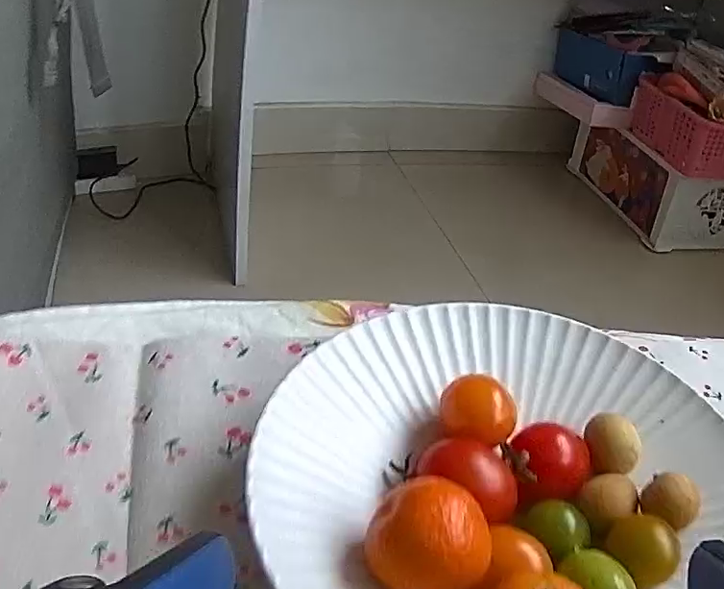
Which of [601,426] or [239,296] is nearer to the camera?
[601,426]

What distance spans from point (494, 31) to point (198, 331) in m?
1.096

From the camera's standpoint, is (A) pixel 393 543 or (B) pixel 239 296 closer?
(A) pixel 393 543

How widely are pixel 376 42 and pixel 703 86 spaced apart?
1.866 ft

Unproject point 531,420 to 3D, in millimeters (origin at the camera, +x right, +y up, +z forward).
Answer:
(76, -56, 312)

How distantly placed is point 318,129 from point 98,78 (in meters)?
0.610

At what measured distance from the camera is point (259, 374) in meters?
0.340

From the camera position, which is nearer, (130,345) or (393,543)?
(393,543)

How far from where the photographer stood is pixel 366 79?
1278 mm

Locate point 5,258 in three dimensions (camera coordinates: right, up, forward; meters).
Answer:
(-0.326, 0.040, 0.595)

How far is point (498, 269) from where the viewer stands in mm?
1075

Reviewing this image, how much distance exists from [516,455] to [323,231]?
2.802 feet

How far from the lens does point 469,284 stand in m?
1.028

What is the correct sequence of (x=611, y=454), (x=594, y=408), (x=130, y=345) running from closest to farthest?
1. (x=611, y=454)
2. (x=594, y=408)
3. (x=130, y=345)

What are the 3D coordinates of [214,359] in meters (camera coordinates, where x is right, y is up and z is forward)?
(-0.072, -0.031, 0.343)

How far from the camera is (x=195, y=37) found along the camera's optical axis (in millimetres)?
1085

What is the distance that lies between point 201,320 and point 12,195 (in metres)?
0.377

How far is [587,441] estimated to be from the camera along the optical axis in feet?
0.938

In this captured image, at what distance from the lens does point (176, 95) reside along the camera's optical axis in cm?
113.7

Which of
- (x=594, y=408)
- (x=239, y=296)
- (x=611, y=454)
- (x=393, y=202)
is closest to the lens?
(x=611, y=454)

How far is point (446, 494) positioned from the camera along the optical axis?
0.735ft

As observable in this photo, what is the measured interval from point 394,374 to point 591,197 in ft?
3.635

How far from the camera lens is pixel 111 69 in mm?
1077
